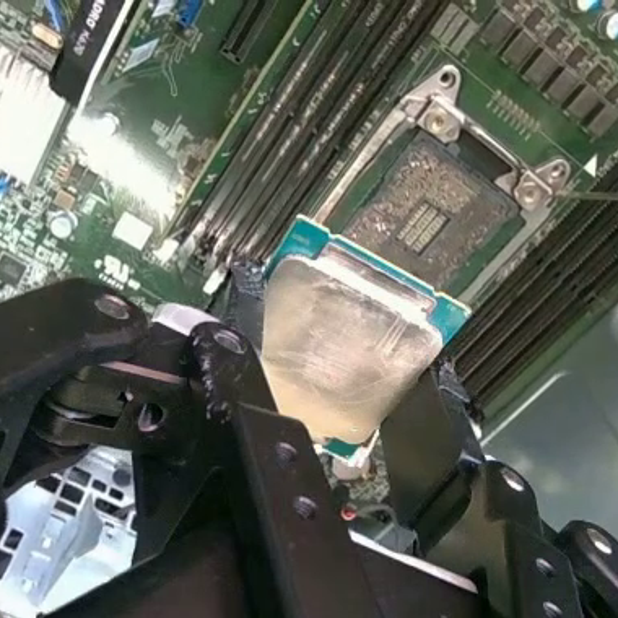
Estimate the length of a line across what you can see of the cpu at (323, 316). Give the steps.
Actual size: about 4.4 cm
Opposite edges: (265, 268), (409, 388)
Apparent size = sqrt((409 - 265)^2 + (388 - 268)^2) = 187 px
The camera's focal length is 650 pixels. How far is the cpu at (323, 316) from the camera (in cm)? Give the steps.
Depth = focal length * actual size / apparent size = 650 * 4.4 / 187 = 15.3 cm
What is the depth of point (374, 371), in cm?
14.9
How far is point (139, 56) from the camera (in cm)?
18.4
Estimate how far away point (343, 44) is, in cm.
22.0
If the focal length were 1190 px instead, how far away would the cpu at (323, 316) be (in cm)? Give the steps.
Depth = focal length * actual size / apparent size = 1190 * 4.4 / 187 = 28.0 cm
